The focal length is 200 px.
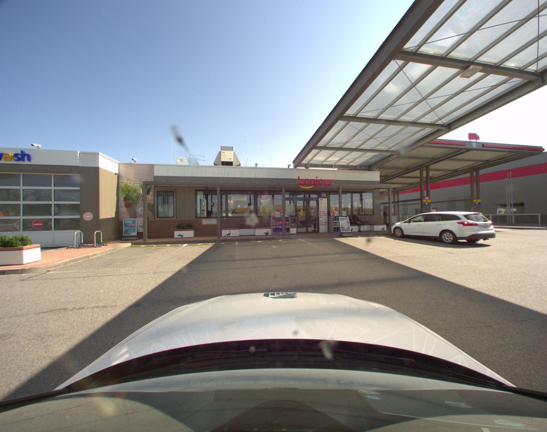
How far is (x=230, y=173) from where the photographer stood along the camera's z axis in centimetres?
1299

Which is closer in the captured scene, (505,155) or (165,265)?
(165,265)

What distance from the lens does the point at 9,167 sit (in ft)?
30.3

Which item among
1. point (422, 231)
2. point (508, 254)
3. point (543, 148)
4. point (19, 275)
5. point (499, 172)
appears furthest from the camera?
point (499, 172)

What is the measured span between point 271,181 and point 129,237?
8.90 m

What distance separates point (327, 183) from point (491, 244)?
26.2 ft

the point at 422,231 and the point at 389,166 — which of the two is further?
the point at 389,166

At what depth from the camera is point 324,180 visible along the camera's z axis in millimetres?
12536

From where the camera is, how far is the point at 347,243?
9616 millimetres

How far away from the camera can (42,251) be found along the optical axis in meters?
6.28

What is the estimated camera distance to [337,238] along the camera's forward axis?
11388mm

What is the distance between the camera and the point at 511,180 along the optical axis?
22464 millimetres

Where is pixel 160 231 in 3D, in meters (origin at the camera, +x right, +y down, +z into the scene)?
(-6.85, 0.97, 12.05)

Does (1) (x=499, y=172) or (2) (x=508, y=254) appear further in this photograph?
(1) (x=499, y=172)

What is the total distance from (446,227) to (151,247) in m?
13.7

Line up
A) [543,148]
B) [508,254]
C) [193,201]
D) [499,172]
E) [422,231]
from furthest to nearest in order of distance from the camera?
[499,172] → [543,148] → [193,201] → [422,231] → [508,254]

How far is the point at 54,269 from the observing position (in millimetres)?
5746

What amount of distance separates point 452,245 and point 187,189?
13.9 m

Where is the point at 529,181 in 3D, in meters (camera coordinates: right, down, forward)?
(26.03, -3.39, 21.09)

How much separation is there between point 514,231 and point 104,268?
920 inches

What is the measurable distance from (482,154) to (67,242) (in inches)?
1167

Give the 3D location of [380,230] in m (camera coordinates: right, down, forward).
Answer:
(7.40, 1.09, 14.63)

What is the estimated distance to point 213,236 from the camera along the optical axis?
12.5 metres
